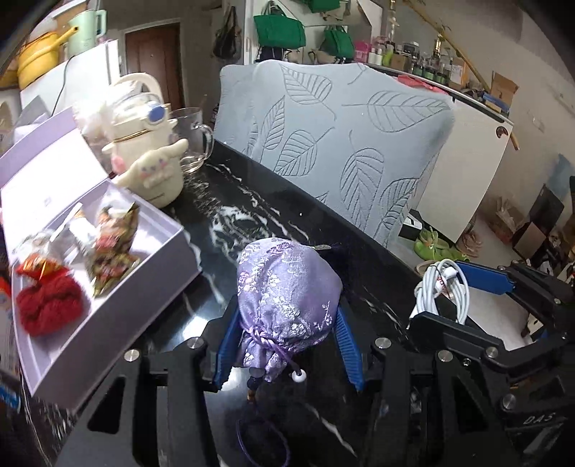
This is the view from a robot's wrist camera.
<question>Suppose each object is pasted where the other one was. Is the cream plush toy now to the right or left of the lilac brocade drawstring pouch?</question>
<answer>Right</answer>
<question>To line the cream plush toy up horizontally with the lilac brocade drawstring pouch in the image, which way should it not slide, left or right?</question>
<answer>Left</answer>
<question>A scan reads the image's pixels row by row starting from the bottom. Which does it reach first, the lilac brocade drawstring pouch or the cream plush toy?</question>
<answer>The lilac brocade drawstring pouch</answer>
